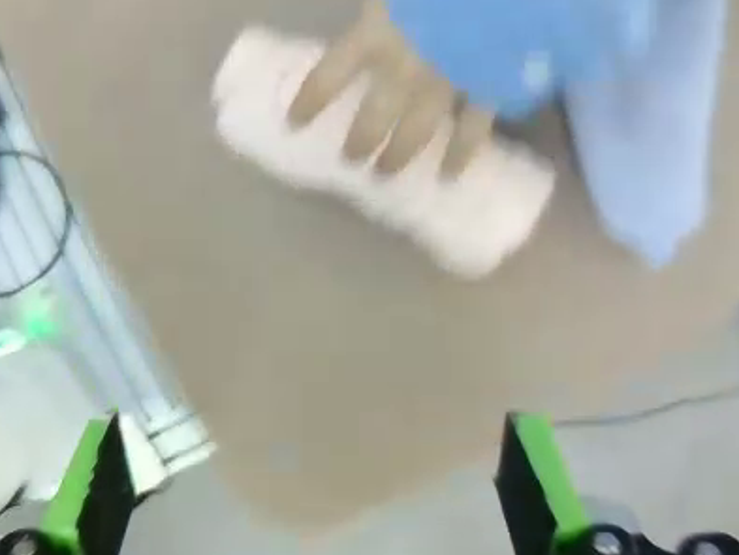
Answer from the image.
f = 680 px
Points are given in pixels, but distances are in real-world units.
How far is the spot at pixel 728,394 located from the spot at pixel 157,300? Tell me briefly.
=> It's about 53.5 in.
What depth would a depth sensor at the camera report for the spot at pixel 2,275? Tell me briefly.
=> Depth: 25.3 in.
how far away is the spot at pixel 459,341 from the spot at pixel 644,70
Tell me briefly.
=> That's roughly 8.9 in.
Report the depth value at the spot at pixel 157,300. Tell me briefly.
=> About 19.4 in from the camera.
Compute the norm of the vector from the spot at pixel 2,275 to the spot at pixel 301,196. Tell me briefly.
=> roughly 14.8 in
what depth is the spot at pixel 301,196 at
Tell me briefly.
=> About 19.0 in.
Find the distance between the spot at pixel 728,394 and the camera. Tell me briefly.
=> It's roughly 55.2 in from the lens.
Distance of the spot at pixel 555,140 from the lens? Tell me briefly.
=> Somewhere near 18.6 in.
